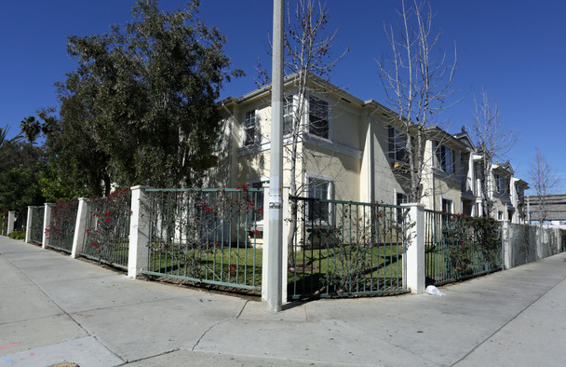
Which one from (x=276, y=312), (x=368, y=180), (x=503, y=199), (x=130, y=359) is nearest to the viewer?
(x=130, y=359)

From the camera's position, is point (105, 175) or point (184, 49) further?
point (105, 175)

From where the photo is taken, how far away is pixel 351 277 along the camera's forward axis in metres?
6.83

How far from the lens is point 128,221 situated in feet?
27.1

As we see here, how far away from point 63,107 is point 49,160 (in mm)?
5218

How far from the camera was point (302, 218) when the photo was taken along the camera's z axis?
6397 mm

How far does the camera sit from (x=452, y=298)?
24.3 feet

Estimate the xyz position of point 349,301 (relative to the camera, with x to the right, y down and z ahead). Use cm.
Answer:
(119, 211, 654)

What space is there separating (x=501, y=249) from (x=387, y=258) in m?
4.76

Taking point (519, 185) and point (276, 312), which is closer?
point (276, 312)

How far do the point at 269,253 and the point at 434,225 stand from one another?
480cm

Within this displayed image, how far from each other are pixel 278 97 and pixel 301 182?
7.92 metres

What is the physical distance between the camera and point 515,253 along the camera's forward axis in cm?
1441

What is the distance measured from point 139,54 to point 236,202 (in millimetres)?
9332

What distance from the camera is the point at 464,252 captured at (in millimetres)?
9753

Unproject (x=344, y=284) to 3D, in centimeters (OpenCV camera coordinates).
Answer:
(115, 188, 678)

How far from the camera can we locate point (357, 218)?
7073 millimetres

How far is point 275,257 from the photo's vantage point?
220 inches

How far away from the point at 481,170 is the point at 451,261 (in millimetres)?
17273

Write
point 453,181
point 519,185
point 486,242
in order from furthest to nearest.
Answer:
point 519,185
point 453,181
point 486,242

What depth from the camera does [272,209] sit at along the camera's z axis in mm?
5610

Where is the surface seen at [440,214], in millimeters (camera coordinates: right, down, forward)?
(3830, 757, 8871)

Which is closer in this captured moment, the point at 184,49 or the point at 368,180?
the point at 184,49
